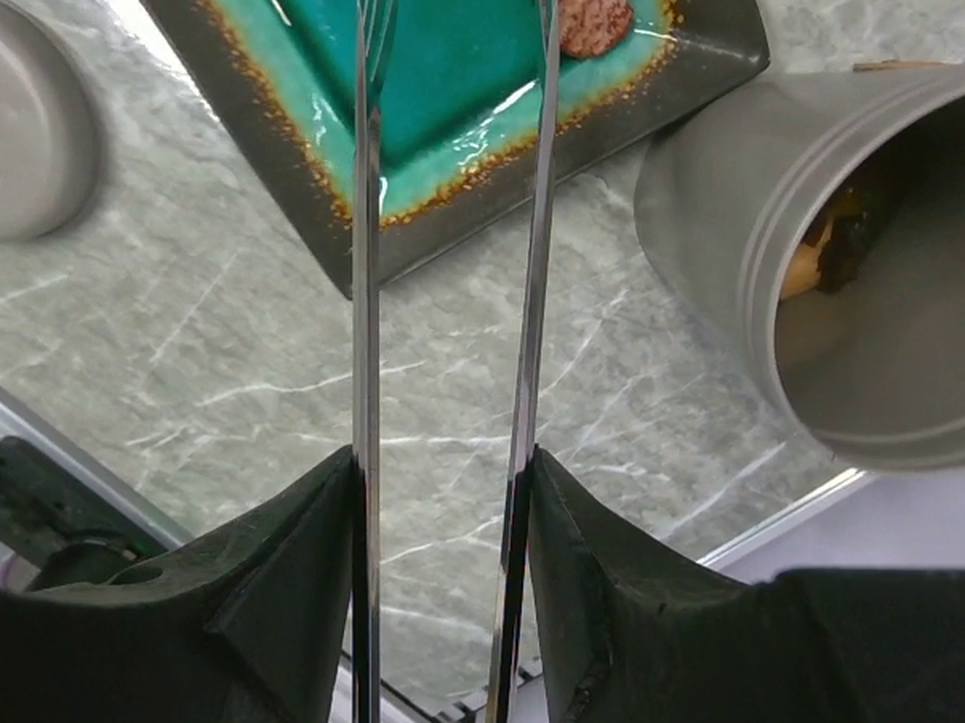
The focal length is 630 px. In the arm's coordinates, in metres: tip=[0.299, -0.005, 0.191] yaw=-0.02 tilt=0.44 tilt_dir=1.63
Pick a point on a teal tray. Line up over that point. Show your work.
Teal tray: at (269, 63)
Where the gripper would land: (471, 264)
Offset right in the image ~ -0.085 m
Offset up in the image ~ 0.090 m
Image right, in the arm's axes = (cos(yaw), sin(yaw)) = (cos(-0.02), sin(-0.02)) = (1.000, -0.020)
Image up, in the arm's axes = (-sin(yaw), cos(yaw)) = (0.020, 1.000)
Move = offset right * image right + offset up * image up = -0.085 * (1.000, -0.020) + 0.090 * (0.020, 1.000) = (-0.083, 0.092) m
Goal = tip + move = (0.299, -0.005) + (-0.083, 0.092) = (0.216, 0.087) m
Distance to move = sqrt((-0.083)**2 + 0.092**2) = 0.124 m
Lined up before the move (within 0.02 m)? 0.124 >= 0.02, so no
